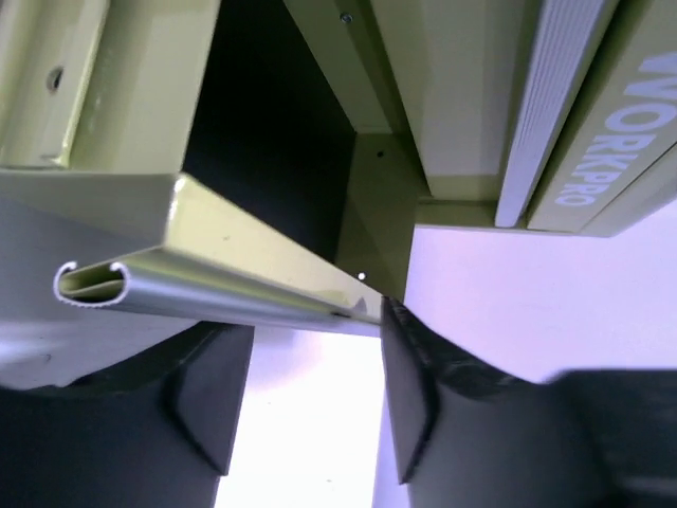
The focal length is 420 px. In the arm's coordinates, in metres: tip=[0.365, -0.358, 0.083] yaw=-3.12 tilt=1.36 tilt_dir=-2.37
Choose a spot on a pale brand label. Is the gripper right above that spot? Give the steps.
Pale brand label: pixel (635, 127)
Going straight down, the gripper lands at: (315, 304)
Gap right in the picture ~ 0.010 m
Gap up in the picture ~ 0.059 m
Picture right, in the arm's axes = (cos(yaw), sin(yaw)) = (cos(-3.12), sin(-3.12)) = (-1.000, -0.022)
Picture up, in the arm's axes = (-sin(yaw), cos(yaw)) = (0.022, -1.000)
Move = gap right * picture right + gap up * picture up = 0.010 * (-1.000, -0.022) + 0.059 * (0.022, -1.000) = (-0.009, -0.059) m
Goal = tip + move = (0.365, -0.358) + (-0.009, -0.059) = (0.356, -0.417) m
Length of the move = sqrt((-0.009)**2 + (-0.059)**2) = 0.060 m
Lined up (within 0.02 m)? 0.060 >= 0.02, so no
